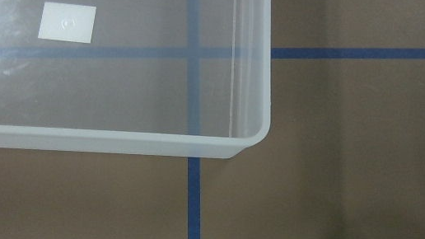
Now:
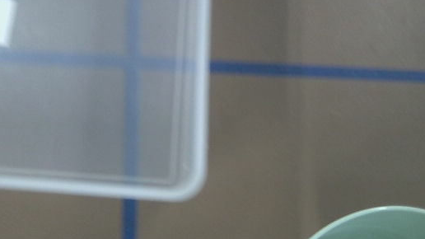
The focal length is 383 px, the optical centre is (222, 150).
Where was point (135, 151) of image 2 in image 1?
[199, 126]
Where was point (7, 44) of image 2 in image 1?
[89, 41]
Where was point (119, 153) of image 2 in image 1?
[186, 129]
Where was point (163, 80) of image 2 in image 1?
[219, 66]
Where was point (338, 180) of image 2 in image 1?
[377, 147]
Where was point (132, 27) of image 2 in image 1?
[191, 23]
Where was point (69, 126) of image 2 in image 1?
[143, 107]
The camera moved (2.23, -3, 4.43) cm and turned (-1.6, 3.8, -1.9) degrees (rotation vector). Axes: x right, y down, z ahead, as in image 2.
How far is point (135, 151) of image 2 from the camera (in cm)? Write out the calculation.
In image 1: (199, 126)
Lens distortion: small
Corrected for the turn = (199, 126) rotated by (1.6, -3.8, 1.9) degrees = (174, 114)
Disparity in x = 174 − 135 = 39 px
Pixels from centre = 174 − 222 = -48 px
Depth = (focal length × move right − pixels from centre × move ahead) / disparity = (383 × 2.23 − (-48) × 4.43) / 39 = (854.09 − (-212.64)) / 39 = 1066.73 / 39 = 27.4 cm
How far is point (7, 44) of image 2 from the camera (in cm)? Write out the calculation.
In image 1: (89, 41)
Lens distortion: small
Corrected for the turn = (89, 41) rotated by (1.6, -3.8, 1.9) degrees = (63, 21)
Disparity in x = 63 − 7 = 56 px
Pixels from centre = 63 − 222 = -159 px
Depth = (focal length × move right − pixels from centre × move ahead) / disparity = (383 × 2.23 − (-159) × 4.43) / 56 = (854.09 − (-704.37)) / 56 = 1558.46 / 56 = 27.8 cm
